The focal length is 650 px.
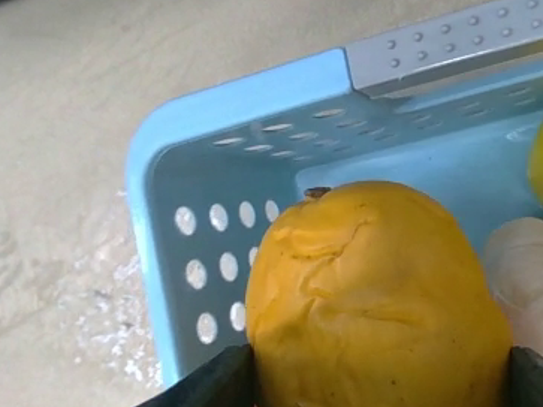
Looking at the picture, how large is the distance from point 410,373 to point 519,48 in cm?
7.2

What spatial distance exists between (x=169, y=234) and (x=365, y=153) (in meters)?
0.079

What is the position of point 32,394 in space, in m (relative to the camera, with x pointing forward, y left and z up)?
(0.307, 0.102, -0.083)

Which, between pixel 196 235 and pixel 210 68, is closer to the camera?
pixel 196 235

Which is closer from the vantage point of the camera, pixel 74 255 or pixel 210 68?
pixel 210 68

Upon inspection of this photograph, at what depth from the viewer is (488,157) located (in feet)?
0.692

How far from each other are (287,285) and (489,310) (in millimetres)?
41

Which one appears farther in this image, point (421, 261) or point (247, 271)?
point (247, 271)

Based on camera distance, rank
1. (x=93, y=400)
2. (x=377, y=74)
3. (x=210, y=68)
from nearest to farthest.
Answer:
(x=377, y=74)
(x=210, y=68)
(x=93, y=400)

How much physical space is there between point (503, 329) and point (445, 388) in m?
0.021

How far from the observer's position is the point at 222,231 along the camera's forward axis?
0.197 m

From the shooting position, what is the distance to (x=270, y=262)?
0.448ft

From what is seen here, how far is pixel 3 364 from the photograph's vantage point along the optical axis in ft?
1.028

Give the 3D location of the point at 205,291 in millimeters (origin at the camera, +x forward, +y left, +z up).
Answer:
(186, 17, -24)

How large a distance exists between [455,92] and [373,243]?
0.060m

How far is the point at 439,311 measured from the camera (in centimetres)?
12.0

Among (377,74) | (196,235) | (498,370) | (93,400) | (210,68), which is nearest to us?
(498,370)

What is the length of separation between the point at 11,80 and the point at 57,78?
0.025m

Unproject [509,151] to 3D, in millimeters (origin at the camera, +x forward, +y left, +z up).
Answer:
(208, -79, 17)

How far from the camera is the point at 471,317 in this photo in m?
0.123

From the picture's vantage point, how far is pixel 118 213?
0.283 metres

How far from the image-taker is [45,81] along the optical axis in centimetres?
29.8

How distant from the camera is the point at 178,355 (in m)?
0.172
